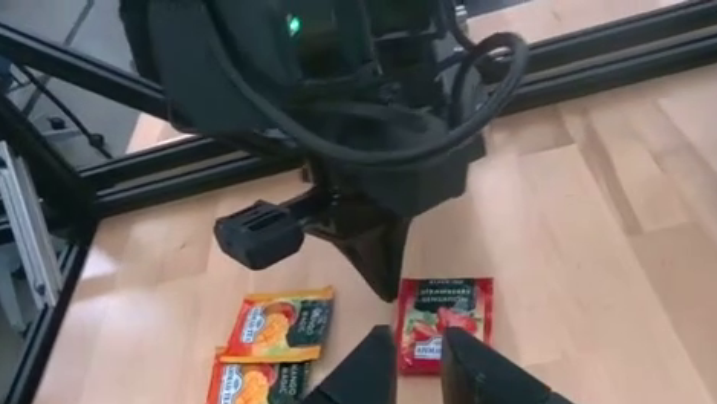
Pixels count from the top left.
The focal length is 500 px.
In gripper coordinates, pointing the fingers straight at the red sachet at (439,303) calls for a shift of 3.3 centimeters to the right and 8.8 centimeters down.
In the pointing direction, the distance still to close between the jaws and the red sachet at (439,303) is 22.3 centimeters.
